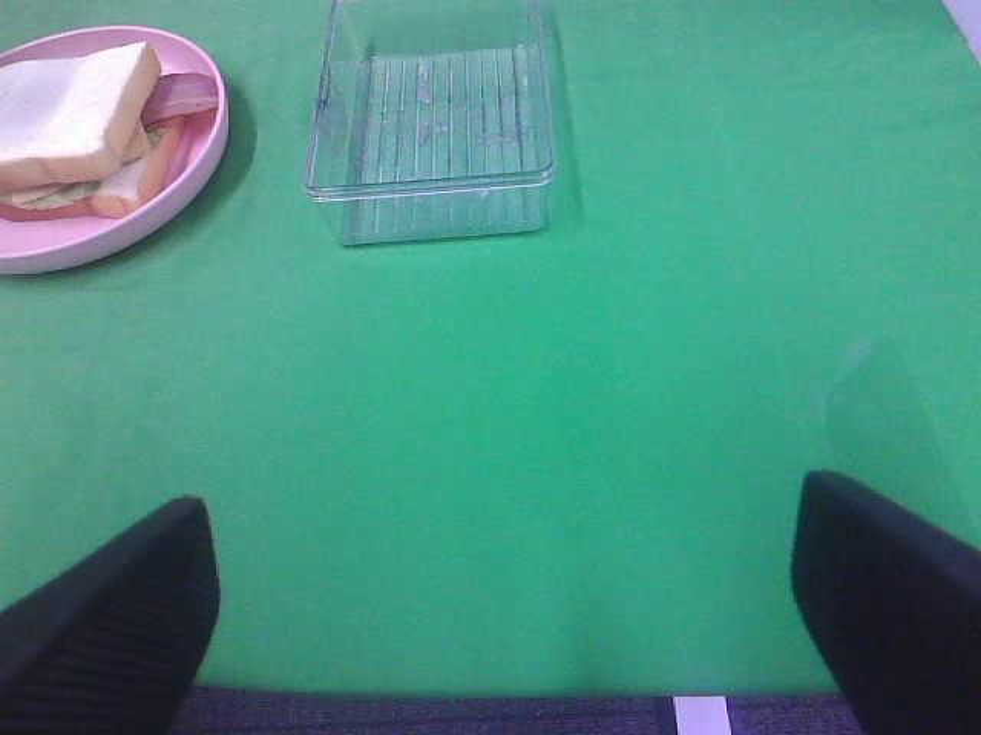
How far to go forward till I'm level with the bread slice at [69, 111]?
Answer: Approximately 0.372 metres.
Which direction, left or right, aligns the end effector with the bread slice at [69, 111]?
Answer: Left, I think.
